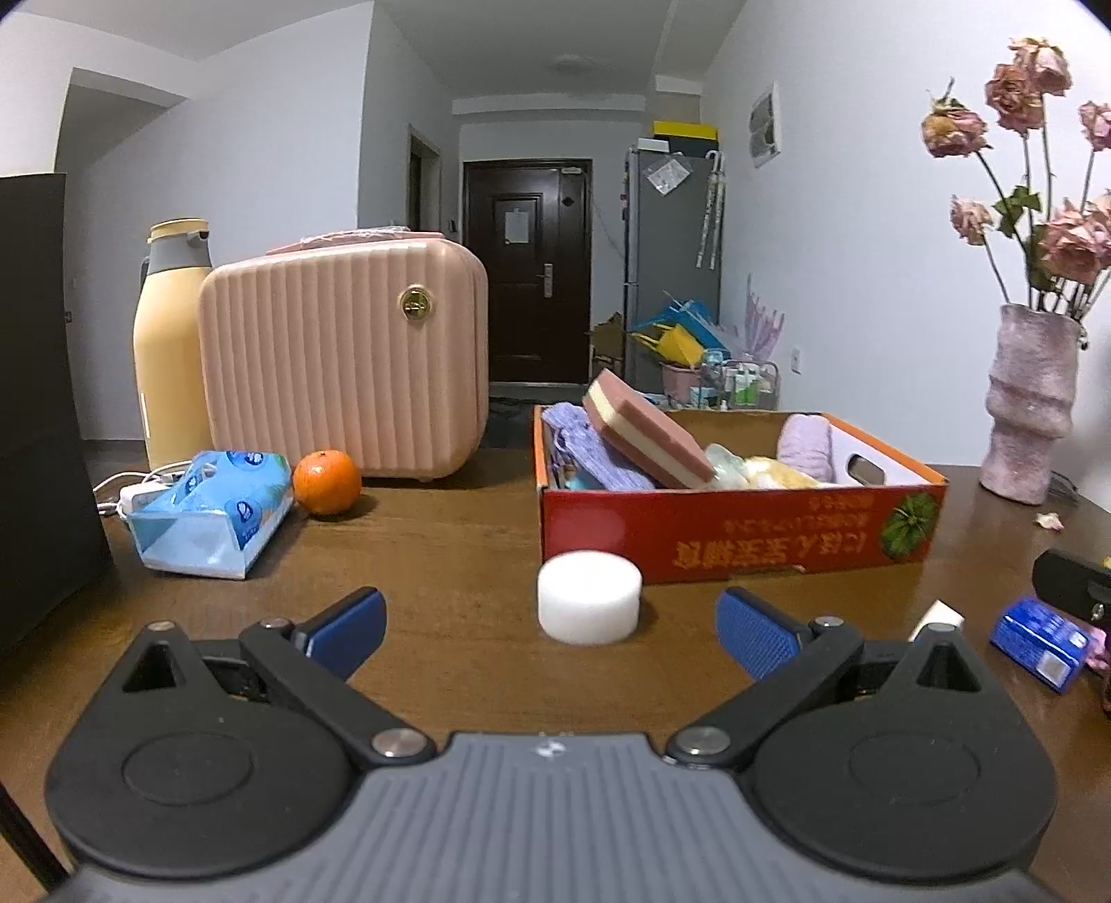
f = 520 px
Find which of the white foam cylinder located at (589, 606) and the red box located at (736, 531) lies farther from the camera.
red box

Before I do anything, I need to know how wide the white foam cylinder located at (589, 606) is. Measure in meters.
0.060

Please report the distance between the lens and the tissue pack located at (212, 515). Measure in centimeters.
31.1

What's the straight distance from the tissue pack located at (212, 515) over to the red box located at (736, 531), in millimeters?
366

